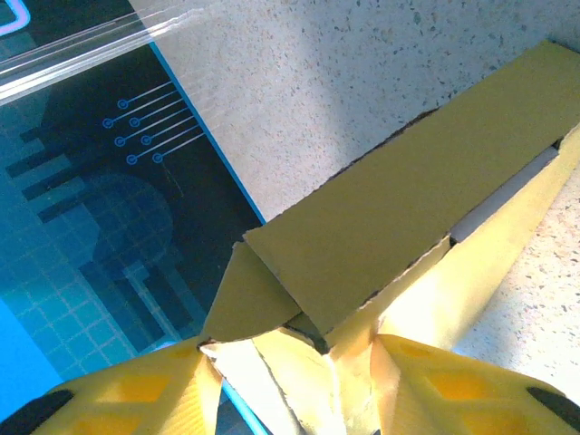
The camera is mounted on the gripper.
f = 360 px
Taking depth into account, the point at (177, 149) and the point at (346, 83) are 48 centimetres apart.
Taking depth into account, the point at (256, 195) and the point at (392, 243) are 49 centimetres apart.
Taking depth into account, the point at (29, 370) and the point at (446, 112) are 69 centimetres apart.
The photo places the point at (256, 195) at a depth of 56 centimetres.
